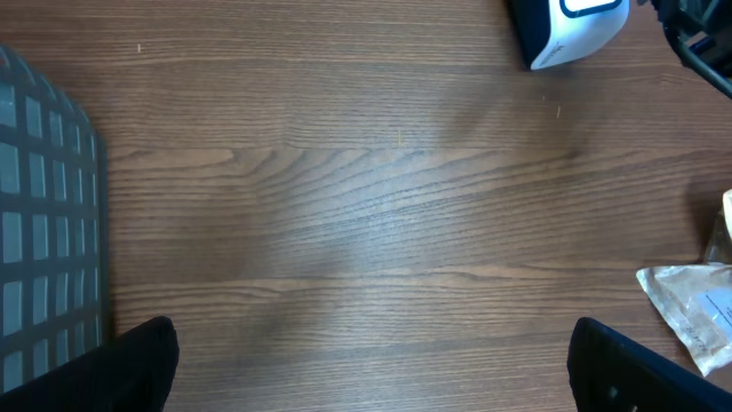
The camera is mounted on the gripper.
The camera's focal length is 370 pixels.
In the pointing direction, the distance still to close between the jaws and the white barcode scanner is 0.32 m.
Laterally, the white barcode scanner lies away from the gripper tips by 0.19 m right.
